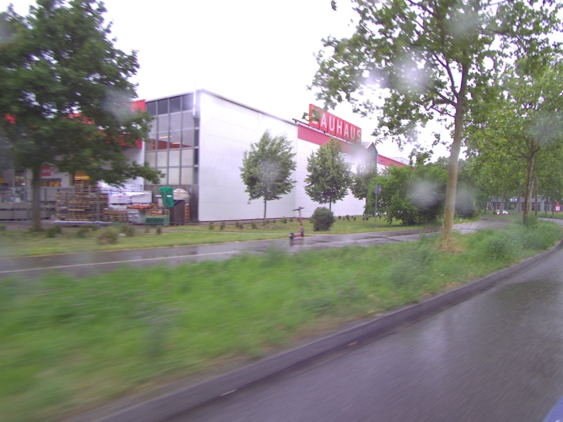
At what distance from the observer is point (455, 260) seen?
29.0 feet

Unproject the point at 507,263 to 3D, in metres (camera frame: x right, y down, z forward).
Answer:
(5.72, 1.27, 8.71)

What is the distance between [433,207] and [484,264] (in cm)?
1988

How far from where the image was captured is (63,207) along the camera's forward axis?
22.9 meters

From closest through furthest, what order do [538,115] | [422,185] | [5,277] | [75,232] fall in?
[5,277] < [75,232] < [538,115] < [422,185]

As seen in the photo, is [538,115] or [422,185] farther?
[422,185]

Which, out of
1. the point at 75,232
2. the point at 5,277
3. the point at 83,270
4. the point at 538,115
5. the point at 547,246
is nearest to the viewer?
the point at 5,277

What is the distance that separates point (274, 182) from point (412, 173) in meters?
11.1

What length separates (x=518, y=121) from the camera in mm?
18898

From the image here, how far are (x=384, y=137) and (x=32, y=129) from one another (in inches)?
509

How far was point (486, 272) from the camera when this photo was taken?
24.4 ft

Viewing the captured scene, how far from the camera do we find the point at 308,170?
3257cm

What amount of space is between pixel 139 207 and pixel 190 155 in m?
4.98

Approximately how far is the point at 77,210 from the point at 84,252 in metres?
13.9

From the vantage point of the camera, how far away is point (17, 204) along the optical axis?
79.3 ft

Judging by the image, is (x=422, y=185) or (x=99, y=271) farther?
(x=422, y=185)

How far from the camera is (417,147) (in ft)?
44.8

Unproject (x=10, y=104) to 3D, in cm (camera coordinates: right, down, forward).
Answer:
(-915, -348, 1249)

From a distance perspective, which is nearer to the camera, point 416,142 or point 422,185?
point 416,142

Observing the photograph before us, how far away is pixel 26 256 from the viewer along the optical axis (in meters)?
8.65

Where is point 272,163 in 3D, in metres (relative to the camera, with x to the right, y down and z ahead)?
(-0.58, -2.96, 22.87)

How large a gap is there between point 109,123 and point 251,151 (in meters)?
10.5

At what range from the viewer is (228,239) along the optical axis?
12.6 metres
